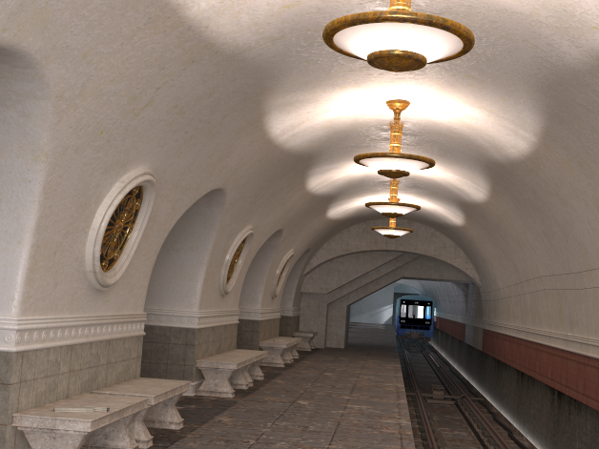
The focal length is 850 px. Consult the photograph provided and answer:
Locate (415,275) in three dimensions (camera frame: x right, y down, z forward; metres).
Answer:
(3.71, 1.65, 26.91)

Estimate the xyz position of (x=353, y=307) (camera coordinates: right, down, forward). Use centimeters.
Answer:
(398, 612, 6210)

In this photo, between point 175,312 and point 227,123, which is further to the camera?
point 175,312

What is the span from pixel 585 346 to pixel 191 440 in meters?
6.12

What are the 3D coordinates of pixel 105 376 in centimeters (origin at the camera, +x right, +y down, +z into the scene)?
(-192, 151, 845)

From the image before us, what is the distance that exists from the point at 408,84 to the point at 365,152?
4.21m

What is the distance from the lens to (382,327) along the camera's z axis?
174ft

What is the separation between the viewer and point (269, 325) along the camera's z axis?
19.7m

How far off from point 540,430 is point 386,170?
764 centimetres

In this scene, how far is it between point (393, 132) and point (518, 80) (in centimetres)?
235

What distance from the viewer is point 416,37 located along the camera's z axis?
17.4 feet

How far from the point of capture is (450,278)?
1055 inches

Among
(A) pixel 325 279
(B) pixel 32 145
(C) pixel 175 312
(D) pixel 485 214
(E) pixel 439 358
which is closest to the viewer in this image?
(B) pixel 32 145

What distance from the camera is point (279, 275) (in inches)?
788

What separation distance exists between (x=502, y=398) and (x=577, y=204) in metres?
11.4

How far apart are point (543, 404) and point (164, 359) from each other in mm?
7202

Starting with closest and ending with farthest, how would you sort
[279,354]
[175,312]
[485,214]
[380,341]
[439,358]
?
[175,312]
[485,214]
[279,354]
[380,341]
[439,358]

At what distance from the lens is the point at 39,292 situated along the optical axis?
675 cm

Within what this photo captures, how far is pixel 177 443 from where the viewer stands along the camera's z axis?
8353 millimetres

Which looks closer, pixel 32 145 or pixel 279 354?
pixel 32 145

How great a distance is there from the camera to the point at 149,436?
8136mm

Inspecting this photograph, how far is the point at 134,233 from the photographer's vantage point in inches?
336

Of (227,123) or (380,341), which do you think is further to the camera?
(380,341)
